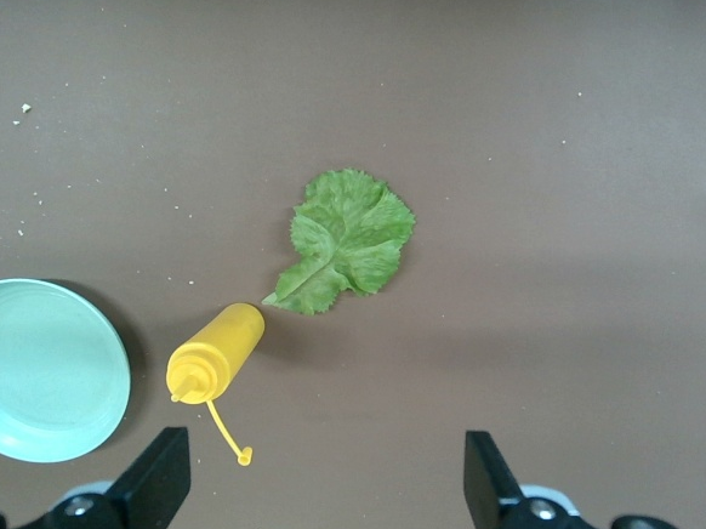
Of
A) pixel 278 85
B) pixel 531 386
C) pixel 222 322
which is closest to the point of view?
pixel 222 322

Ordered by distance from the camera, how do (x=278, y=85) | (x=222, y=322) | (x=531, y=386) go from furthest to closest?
1. (x=531, y=386)
2. (x=278, y=85)
3. (x=222, y=322)

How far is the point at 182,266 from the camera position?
1.584ft

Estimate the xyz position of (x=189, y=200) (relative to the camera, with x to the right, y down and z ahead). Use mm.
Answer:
(-163, -63, 471)

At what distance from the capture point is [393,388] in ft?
1.632

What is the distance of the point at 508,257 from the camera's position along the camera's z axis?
47.1cm

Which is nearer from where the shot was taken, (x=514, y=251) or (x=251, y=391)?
(x=514, y=251)

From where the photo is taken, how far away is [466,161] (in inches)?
17.97

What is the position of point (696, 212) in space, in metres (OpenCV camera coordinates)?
(0.342, -0.051, 0.457)

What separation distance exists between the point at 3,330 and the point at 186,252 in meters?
0.214

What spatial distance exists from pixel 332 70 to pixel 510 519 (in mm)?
424

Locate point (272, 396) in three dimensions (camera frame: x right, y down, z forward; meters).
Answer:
(-0.086, 0.141, 0.503)

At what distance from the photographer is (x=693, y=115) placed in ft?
1.450

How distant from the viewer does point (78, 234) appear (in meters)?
0.481

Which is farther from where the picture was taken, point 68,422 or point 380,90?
point 68,422

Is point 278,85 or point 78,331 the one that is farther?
point 78,331

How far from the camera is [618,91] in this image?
441mm

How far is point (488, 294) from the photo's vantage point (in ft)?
1.566

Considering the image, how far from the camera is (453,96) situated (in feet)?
1.465

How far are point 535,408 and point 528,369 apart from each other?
0.149 feet

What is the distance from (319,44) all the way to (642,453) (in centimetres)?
54.4

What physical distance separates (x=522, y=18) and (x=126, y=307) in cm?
48.3

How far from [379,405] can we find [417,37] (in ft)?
1.218
